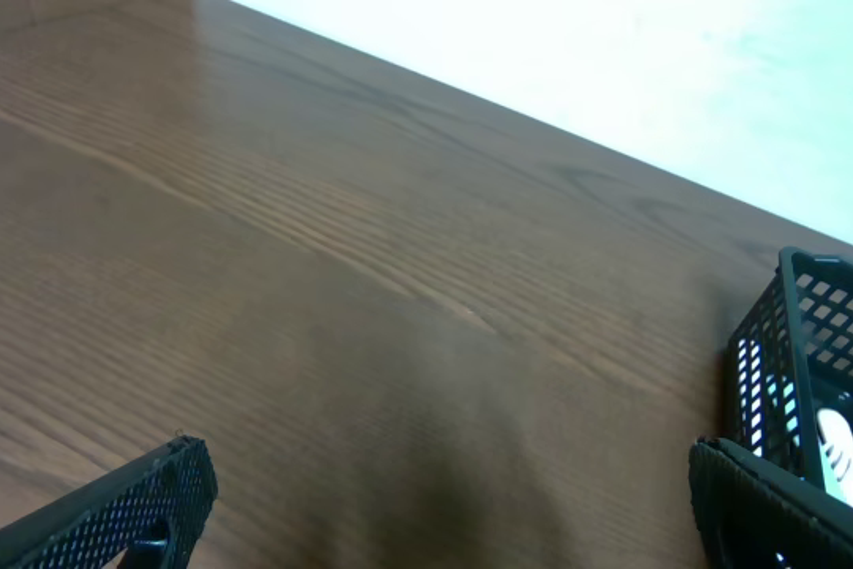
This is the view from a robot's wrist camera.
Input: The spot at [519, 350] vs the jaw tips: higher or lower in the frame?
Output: The spot at [519, 350] is higher in the frame.
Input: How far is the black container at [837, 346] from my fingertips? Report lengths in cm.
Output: About 39.1 centimeters straight-line.
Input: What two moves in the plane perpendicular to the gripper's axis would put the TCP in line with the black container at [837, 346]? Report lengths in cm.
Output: The gripper should go 28.2 centimeters to the right and 12.9 centimeters down.
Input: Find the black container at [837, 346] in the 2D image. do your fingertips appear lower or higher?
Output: In the 2D image, the fingertips appear lower than the black container at [837, 346].
